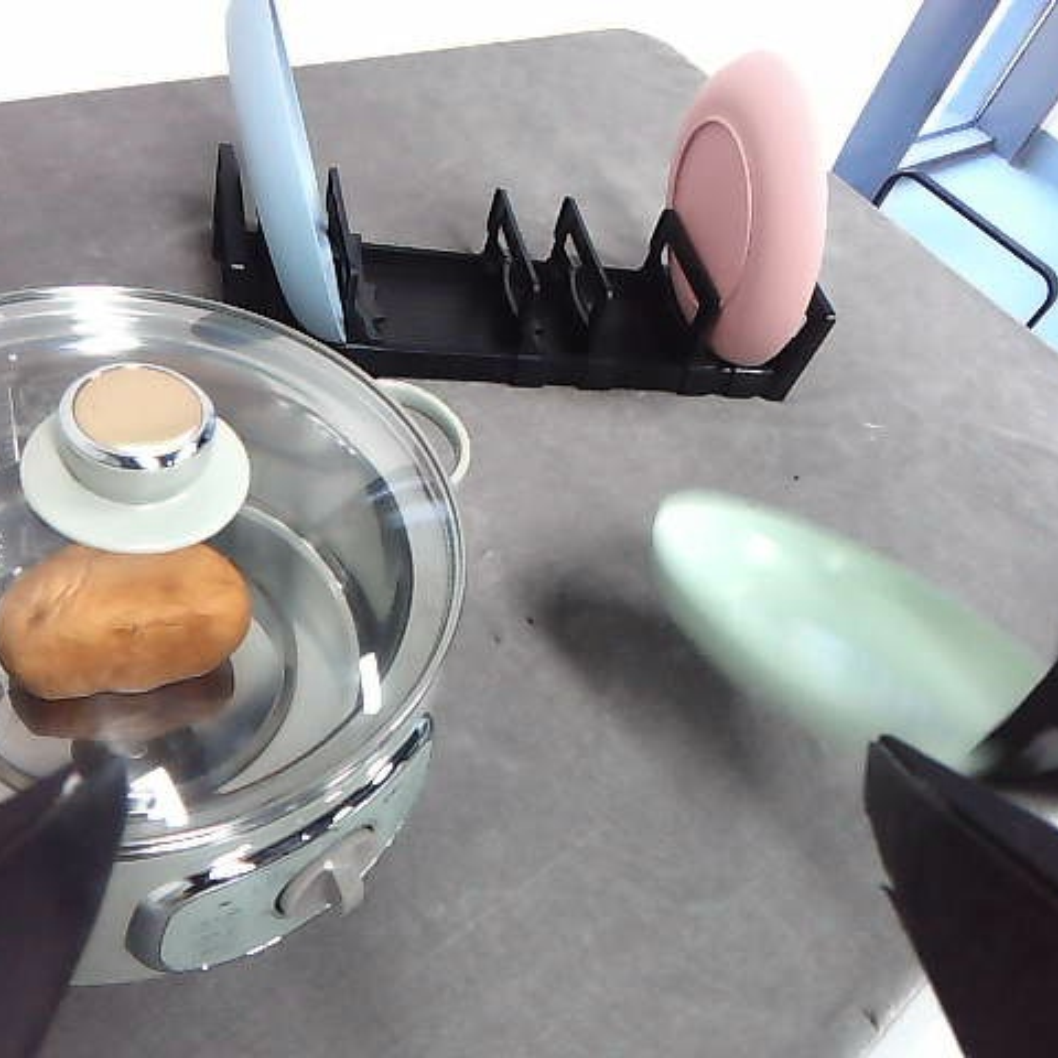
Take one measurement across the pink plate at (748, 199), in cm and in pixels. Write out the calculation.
Real size ≈ 19.6 cm
Opposite edges: (747, 54), (747, 364)
Apparent size = 364 - 54 = 310 px
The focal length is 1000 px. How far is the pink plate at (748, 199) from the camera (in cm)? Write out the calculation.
Distance from the camera = focal length · real size / apparent size = 1000 · 19.6 / 310 = 63.2 cm
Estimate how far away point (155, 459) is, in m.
0.310
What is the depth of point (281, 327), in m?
0.430
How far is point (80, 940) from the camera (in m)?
0.097
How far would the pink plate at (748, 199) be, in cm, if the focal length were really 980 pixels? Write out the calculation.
Distance from the camera = focal length · real size / apparent size = 980 · 19.6 / 310 = 62.0 cm
